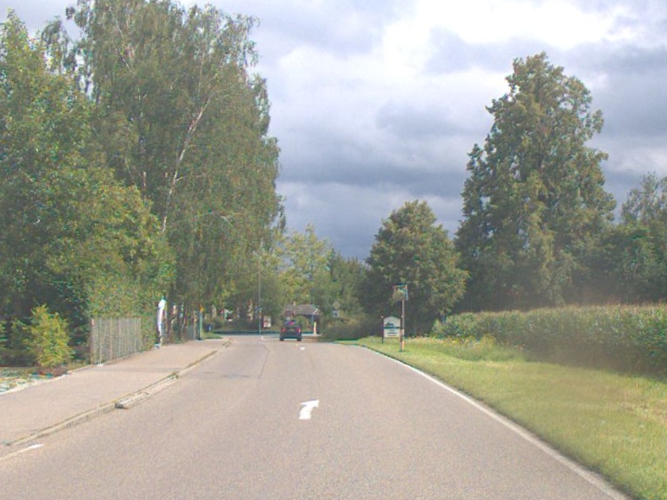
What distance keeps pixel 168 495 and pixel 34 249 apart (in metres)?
30.7

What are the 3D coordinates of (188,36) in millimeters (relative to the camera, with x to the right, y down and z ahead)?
(-6615, -9337, 65374)

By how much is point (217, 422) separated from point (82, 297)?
18.5m

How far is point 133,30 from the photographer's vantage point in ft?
222

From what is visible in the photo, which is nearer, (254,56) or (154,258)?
(154,258)

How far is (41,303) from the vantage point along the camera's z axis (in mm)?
41615

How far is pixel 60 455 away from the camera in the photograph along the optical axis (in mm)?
16461

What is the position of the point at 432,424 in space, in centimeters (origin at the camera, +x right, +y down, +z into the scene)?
(151, 255, 2125)

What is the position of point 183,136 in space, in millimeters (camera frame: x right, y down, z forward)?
(-7061, -5118, 66869)

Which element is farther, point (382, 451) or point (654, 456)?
point (382, 451)

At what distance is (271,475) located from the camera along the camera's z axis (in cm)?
1410

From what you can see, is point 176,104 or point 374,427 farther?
point 176,104

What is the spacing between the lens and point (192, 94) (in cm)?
6765

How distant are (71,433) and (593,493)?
920 cm

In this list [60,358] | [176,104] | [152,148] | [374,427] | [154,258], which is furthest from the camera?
[176,104]

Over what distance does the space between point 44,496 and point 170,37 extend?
6094 cm

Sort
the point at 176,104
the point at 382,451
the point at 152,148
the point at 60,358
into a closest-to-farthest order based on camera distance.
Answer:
1. the point at 382,451
2. the point at 60,358
3. the point at 152,148
4. the point at 176,104

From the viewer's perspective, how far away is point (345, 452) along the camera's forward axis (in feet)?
54.7

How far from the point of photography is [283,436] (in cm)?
1877

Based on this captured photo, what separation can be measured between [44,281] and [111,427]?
19.1 meters

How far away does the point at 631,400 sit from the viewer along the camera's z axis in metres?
26.6

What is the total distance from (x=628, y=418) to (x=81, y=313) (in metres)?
20.7

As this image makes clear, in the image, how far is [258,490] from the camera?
41.8ft
